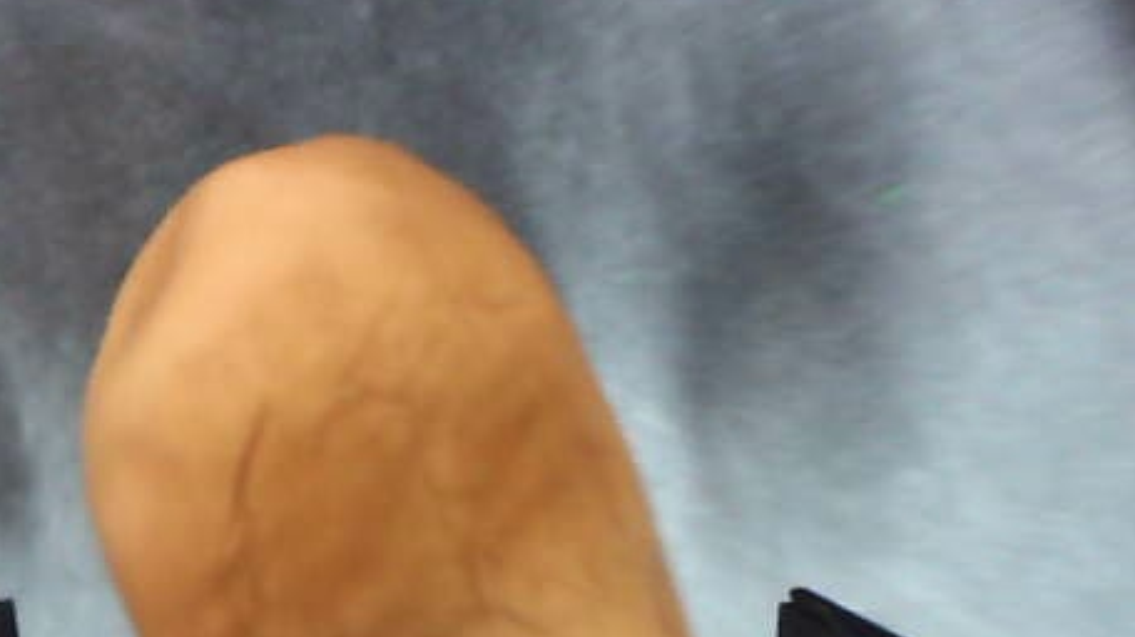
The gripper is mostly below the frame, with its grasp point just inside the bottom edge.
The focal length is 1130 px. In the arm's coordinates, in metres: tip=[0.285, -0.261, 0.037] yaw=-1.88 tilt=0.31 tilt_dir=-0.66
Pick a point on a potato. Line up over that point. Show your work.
Potato: at (389, 556)
Spot straight below the gripper: (401, 632)
Offset right in the picture ≈ -0.003 m
Offset up in the picture ≈ 0.014 m
Picture right, in the arm's axes = (cos(yaw), sin(yaw)) = (cos(-1.88), sin(-1.88)) = (-0.304, -0.953)
Picture up, in the arm's axes = (-sin(yaw), cos(yaw)) = (0.953, -0.304)
Move = offset right × picture right + offset up × picture up = -0.003 × (-0.304, -0.953) + 0.014 × (0.953, -0.304) = (0.014, -0.001) m
Goal = tip + move = (0.285, -0.261) + (0.014, -0.001) = (0.299, -0.262) m
Length of the move = √(0.014² + (-0.001)²) = 0.014 m
Lined up before moving (within 0.02 m)? 0.014 < 0.02, so yes
